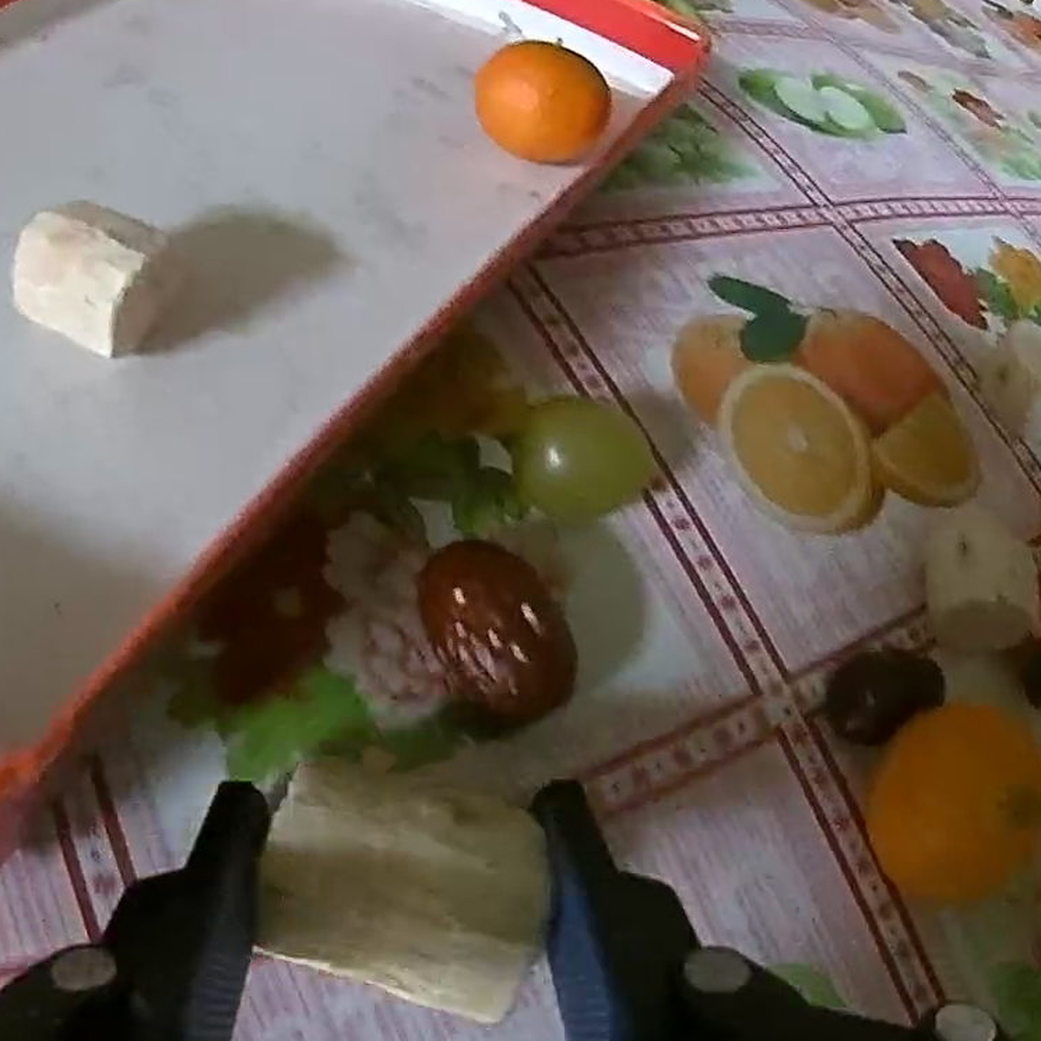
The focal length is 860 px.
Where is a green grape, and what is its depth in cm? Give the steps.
Position in the image: (583, 457)
Edges: (575, 397), (592, 518)
Apparent size = √((592 - 575)² + (518 - 397)²) = 122 px
Actual size ≈ 2.2 cm
Distance = focal length × actual size / apparent size = 860 × 2.2 / 122 = 15.5 cm
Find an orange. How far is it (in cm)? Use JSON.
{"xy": [544, 104], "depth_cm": 18.5}
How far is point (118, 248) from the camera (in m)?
0.136
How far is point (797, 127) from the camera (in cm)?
24.9
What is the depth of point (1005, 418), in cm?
19.1
